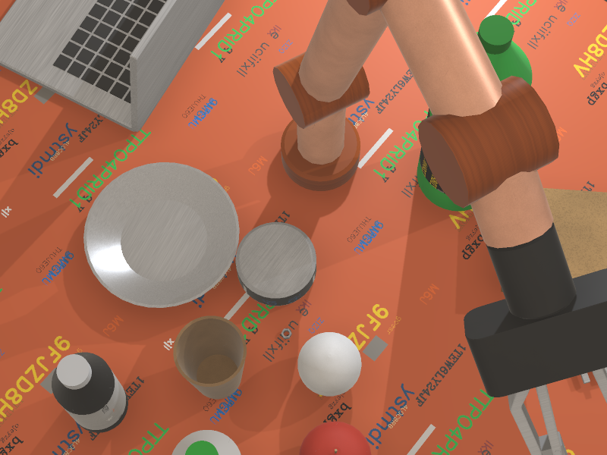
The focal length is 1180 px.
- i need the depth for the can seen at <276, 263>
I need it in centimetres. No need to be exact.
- Close to 124 centimeters.
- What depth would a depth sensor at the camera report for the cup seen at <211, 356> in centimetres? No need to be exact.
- It's roughly 123 centimeters from the lens.
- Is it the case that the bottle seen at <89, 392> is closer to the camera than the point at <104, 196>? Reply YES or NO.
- YES.
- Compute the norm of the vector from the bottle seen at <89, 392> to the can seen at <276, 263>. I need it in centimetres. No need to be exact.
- Roughly 25 centimeters.
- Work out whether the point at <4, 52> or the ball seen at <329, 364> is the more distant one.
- The point at <4, 52> is further away.
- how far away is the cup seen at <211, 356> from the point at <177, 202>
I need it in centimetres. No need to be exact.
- The distance is about 18 centimeters.
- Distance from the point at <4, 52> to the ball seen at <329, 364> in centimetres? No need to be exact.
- About 53 centimeters apart.
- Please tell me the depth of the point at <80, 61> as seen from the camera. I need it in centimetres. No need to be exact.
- Looks like 135 centimeters.
